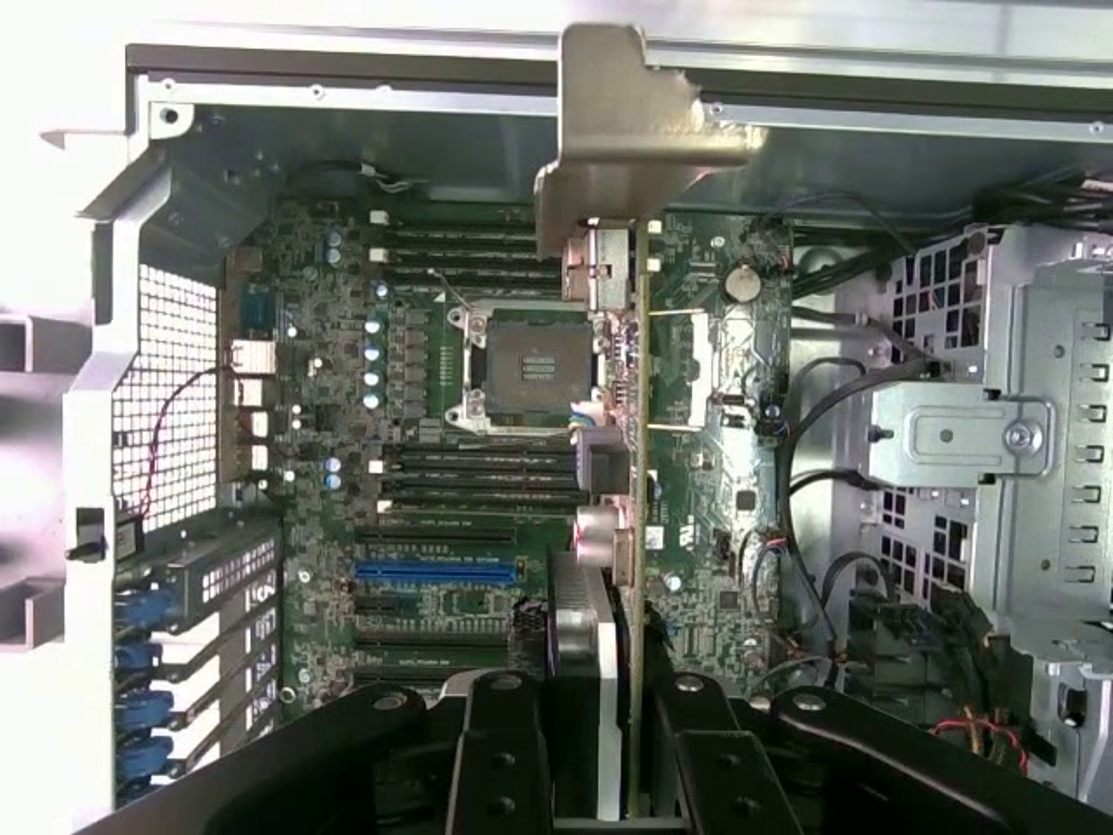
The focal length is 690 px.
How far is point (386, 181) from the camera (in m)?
0.351
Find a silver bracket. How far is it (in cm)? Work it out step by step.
Position in the image: (936, 434)
Endpoints: (872, 435), (1051, 435)
Apparent span = 1051 − 872 = 179 px
True span ≈ 8.5 cm
Distance from the camera = focal length × true span ÷ apparent span = 690 × 8.5 ÷ 179 = 32.8 cm
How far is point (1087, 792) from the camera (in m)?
0.287
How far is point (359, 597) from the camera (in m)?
0.388
